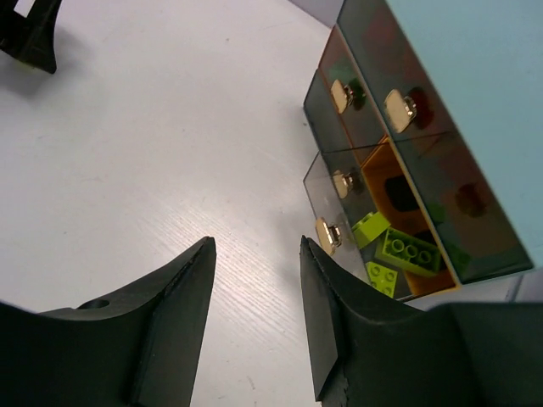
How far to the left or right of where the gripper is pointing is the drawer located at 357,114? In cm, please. right: 10.6
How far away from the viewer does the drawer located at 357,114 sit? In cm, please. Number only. 39.2
